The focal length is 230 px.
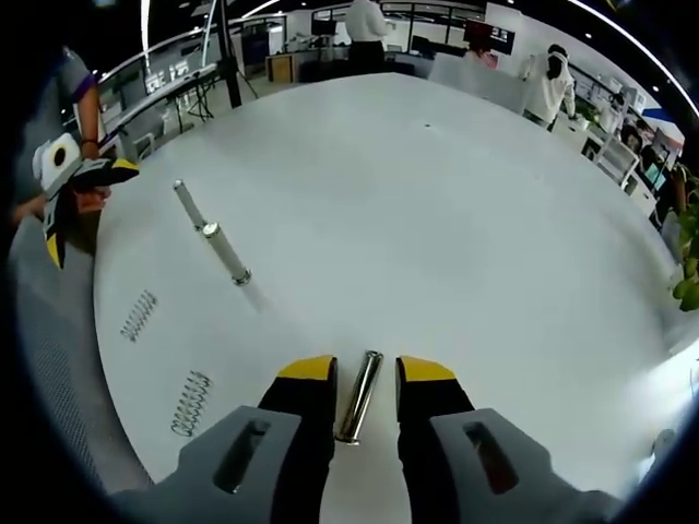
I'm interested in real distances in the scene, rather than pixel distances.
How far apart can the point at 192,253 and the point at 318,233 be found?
0.413ft

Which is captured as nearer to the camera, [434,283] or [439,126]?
[434,283]

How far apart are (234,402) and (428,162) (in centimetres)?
32.7

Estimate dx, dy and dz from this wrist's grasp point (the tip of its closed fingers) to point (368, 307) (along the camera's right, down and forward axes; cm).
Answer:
(0.3, -2.8, 3.0)

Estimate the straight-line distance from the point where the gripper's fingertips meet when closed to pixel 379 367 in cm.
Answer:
0.9

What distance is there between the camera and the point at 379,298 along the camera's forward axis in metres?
0.160

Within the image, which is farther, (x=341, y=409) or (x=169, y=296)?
(x=169, y=296)

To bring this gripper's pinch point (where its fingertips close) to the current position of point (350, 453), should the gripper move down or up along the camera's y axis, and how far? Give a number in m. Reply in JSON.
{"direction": "down", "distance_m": 0.050}

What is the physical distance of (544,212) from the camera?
236 millimetres

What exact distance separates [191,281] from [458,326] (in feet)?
0.712

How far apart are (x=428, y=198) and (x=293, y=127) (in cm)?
28.2

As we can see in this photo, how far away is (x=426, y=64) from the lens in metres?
2.644

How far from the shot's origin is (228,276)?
0.167 metres

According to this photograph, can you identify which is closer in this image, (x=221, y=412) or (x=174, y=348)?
(x=221, y=412)

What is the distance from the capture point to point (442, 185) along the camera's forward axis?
24.8cm

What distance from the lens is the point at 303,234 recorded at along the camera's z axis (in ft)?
0.642

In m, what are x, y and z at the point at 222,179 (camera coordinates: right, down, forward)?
(-0.178, -0.103, 0.253)

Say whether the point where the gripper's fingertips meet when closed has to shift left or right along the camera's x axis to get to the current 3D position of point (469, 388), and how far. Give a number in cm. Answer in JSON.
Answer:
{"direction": "right", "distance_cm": 6.7}

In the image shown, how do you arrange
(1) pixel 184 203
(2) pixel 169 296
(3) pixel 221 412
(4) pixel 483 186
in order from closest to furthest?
(3) pixel 221 412, (2) pixel 169 296, (1) pixel 184 203, (4) pixel 483 186

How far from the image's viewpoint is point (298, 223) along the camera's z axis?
0.203 meters

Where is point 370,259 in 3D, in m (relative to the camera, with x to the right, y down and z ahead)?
(0.010, 0.001, 0.181)

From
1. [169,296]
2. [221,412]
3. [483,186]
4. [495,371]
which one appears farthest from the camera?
[483,186]

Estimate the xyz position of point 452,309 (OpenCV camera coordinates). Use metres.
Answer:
(0.068, 0.037, 0.155)

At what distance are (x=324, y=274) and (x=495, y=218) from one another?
0.188 m

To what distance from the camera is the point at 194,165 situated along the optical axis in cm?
28.8

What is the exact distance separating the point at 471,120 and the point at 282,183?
0.481 m

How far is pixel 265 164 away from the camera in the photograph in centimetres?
27.0
